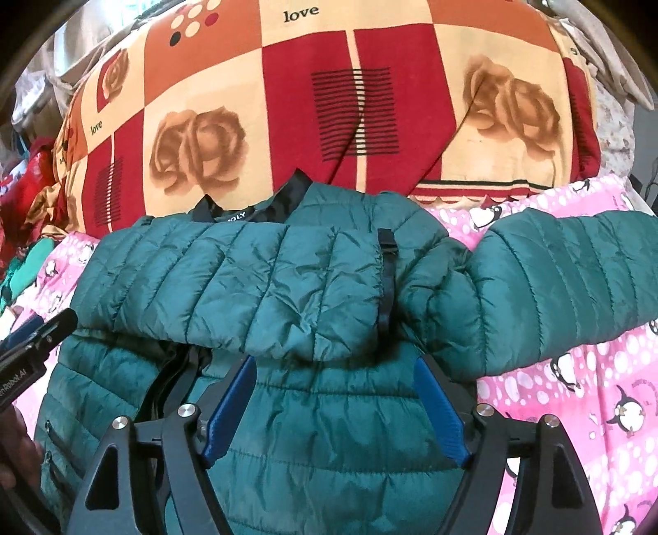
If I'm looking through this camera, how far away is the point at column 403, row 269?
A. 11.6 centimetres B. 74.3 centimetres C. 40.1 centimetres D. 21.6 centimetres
D
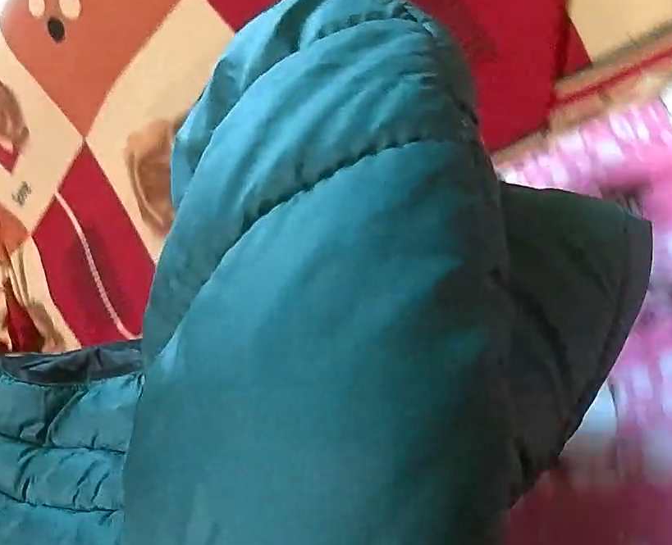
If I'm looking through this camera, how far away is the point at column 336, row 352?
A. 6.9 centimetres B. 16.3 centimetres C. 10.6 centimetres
A
